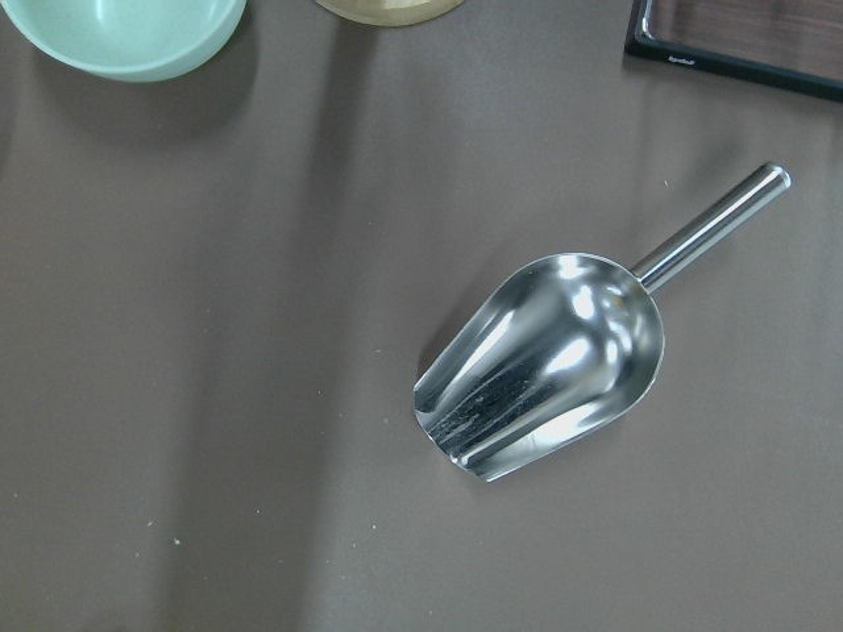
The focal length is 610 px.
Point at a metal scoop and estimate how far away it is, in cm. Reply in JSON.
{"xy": [548, 362], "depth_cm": 34.4}
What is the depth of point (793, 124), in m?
0.374
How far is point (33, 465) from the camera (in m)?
0.361
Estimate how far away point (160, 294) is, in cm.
36.5
